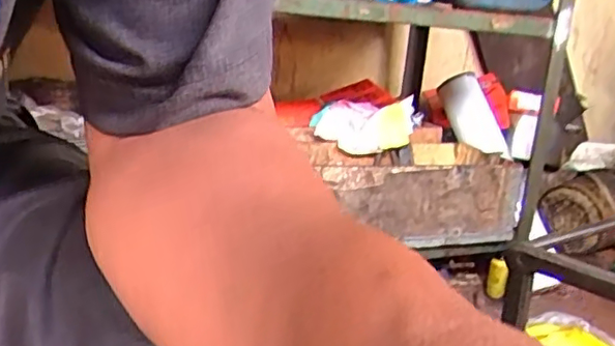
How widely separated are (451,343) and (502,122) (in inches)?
53.05

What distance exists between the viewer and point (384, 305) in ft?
0.380

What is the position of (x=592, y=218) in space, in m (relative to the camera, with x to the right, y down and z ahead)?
(0.605, 0.096, 1.366)

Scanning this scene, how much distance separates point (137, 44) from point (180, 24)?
0.060 ft

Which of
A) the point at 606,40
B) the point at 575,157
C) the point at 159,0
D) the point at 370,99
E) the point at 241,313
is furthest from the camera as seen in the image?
the point at 575,157

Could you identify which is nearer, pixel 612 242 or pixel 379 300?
pixel 379 300

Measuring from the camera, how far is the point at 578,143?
5.840 ft

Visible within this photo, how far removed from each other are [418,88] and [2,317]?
4.394 ft

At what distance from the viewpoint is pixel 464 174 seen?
113.7cm

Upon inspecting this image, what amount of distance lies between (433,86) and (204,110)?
4.278 feet

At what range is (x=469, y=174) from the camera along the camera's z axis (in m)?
1.141

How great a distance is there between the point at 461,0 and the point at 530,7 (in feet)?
0.403

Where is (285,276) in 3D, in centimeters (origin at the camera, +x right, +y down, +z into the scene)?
(-0.5, 2.3, 14.4)

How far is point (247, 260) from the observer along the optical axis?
0.160 m

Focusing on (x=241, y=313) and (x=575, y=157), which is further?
(x=575, y=157)

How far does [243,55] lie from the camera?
25.7 cm

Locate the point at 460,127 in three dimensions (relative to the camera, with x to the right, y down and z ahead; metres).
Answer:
(0.327, -0.097, 1.380)

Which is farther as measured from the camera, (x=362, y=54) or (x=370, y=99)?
(x=362, y=54)

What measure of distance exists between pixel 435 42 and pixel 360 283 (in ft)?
4.896

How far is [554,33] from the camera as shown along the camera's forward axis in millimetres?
1128

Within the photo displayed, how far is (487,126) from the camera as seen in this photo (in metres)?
1.363

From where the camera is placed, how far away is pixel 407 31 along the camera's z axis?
5.089 ft

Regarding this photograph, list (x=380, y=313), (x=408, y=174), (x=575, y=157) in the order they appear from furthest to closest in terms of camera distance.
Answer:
(x=575, y=157) → (x=408, y=174) → (x=380, y=313)
